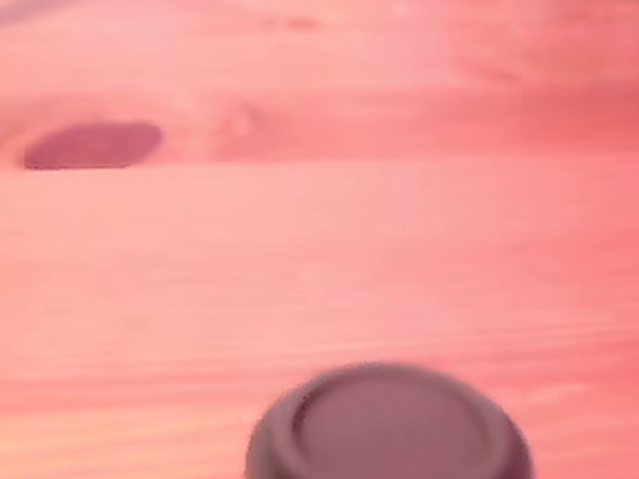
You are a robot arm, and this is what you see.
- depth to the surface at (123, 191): 0.253 m
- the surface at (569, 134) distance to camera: 0.284 m
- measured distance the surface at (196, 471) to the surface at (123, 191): 0.100 m
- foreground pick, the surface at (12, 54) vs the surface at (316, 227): The surface at (316, 227)
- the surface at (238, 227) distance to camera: 0.240 m
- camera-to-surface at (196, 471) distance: 0.172 m
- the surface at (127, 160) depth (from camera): 0.266 m
